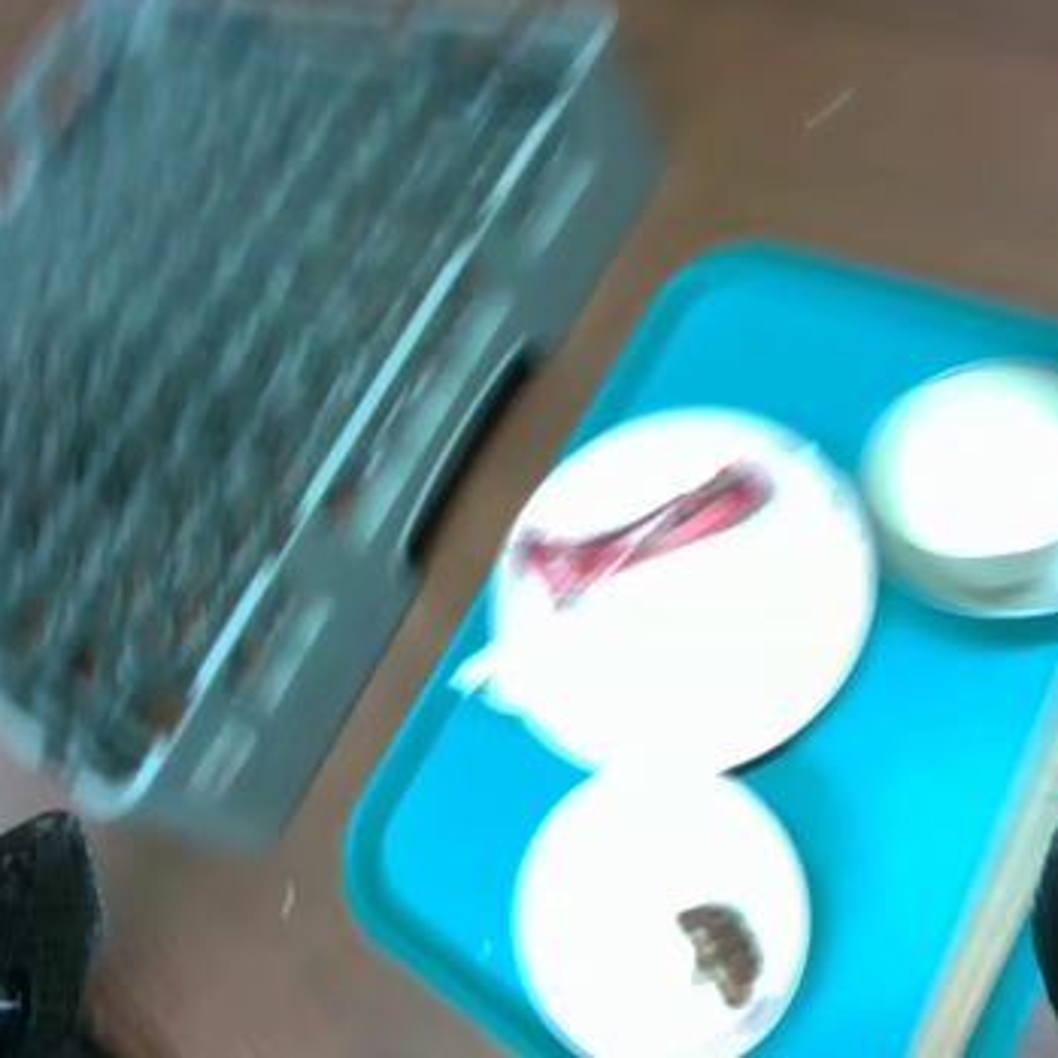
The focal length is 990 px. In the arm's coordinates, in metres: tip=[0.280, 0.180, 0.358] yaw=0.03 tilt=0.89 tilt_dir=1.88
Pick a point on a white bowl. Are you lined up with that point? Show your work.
White bowl: at (653, 847)
Going straight down, the gripper lands at: (847, 930)
Offset right in the image ≈ -0.079 m
Offset up in the image ≈ 0.034 m
Image right, in the arm's axes = (cos(yaw), sin(yaw)) = (cos(0.03), sin(0.03)) = (1.000, 0.030)
Image up, in the arm's axes = (-sin(yaw), cos(yaw)) = (-0.030, 1.000)
Move = offset right × image right + offset up × image up = -0.079 × (1.000, 0.030) + 0.034 × (-0.030, 1.000) = (-0.080, 0.032) m
New position = tip + move = (0.280, 0.180) + (-0.080, 0.032) = (0.200, 0.212) m
Length of the move = √((-0.080)² + 0.032²) = 0.086 m
Lined up (within 0.02 m)? 0.086 ≥ 0.02, so no
